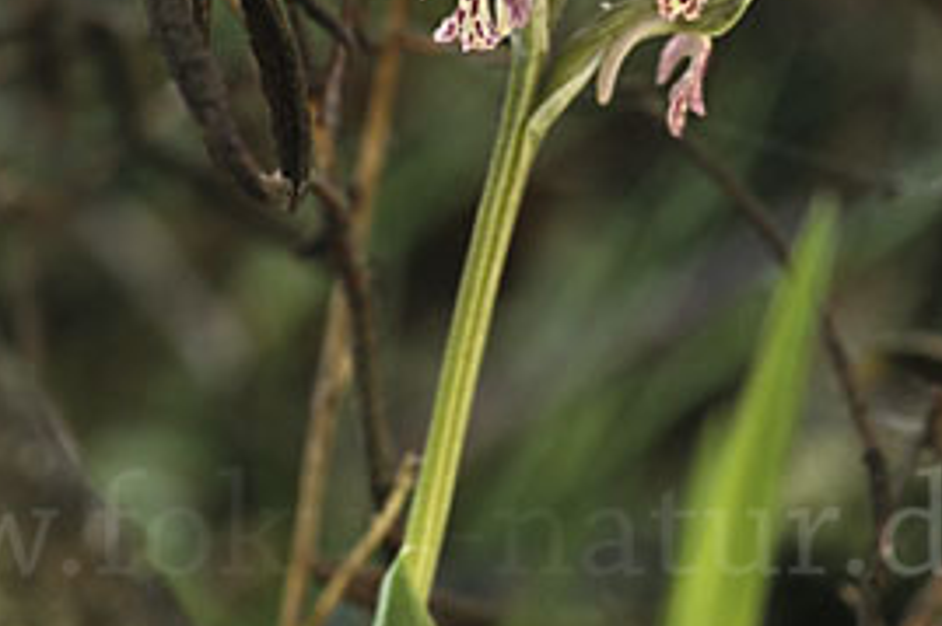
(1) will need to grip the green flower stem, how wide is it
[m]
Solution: 0.003 m.
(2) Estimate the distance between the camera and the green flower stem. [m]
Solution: 0.283 m.
